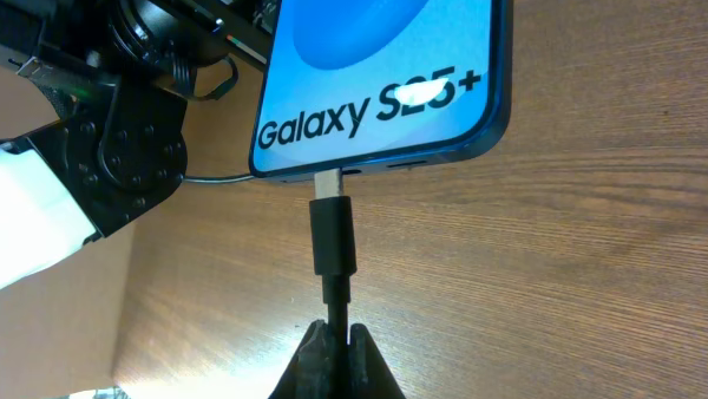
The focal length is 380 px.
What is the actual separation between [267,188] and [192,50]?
12.56 inches

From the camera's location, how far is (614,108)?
26.9 centimetres

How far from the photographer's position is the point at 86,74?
0.614 ft

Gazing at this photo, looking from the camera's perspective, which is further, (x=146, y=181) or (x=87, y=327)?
(x=87, y=327)

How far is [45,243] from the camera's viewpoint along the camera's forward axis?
17.5cm

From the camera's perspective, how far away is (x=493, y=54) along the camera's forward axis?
0.074 meters

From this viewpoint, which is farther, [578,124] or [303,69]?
[578,124]

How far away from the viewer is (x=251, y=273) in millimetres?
493

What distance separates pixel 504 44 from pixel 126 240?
83.5cm

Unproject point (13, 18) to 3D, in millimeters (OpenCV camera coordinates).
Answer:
(-155, -83, 170)

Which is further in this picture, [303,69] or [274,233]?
[274,233]

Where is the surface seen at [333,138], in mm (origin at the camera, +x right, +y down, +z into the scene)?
(-5, -15, 96)

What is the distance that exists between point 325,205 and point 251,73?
526 mm

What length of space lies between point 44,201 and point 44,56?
0.069 m

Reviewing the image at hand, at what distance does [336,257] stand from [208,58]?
15.4 cm

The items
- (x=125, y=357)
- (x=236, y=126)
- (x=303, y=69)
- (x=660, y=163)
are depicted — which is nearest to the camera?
(x=303, y=69)

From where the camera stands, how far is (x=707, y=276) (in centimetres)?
22.7

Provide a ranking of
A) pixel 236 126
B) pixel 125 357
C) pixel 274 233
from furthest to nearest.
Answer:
pixel 125 357, pixel 236 126, pixel 274 233

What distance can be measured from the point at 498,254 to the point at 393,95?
249 mm

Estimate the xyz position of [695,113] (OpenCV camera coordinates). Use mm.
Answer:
(212, -53, 241)

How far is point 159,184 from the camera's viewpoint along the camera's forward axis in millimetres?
209

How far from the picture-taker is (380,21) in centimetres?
9.4

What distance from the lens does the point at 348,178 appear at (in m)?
0.413
